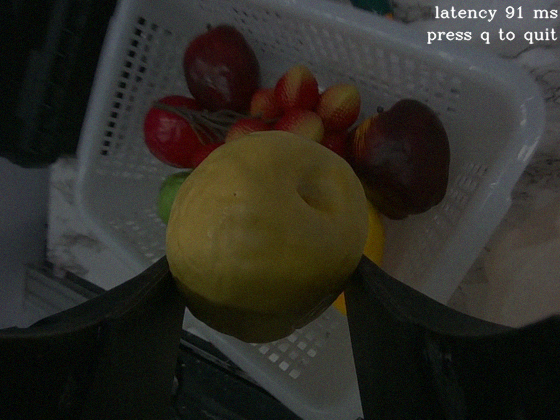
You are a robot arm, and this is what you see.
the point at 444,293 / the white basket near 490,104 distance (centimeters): 11.2
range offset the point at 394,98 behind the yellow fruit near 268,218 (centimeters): 17.5
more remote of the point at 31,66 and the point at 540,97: point at 31,66
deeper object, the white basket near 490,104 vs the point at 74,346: white basket near 490,104
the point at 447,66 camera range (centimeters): 19.3
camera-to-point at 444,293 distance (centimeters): 19.8
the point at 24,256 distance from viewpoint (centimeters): 61.6
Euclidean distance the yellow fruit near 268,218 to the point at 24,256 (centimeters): 70.0
